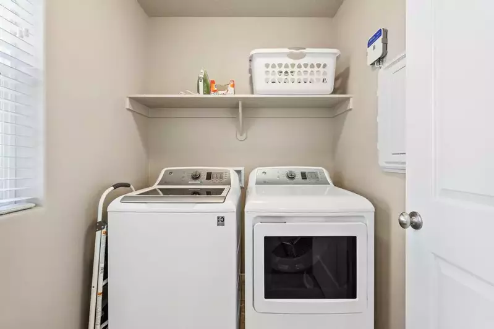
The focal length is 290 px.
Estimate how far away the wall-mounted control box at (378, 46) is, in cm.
148.5
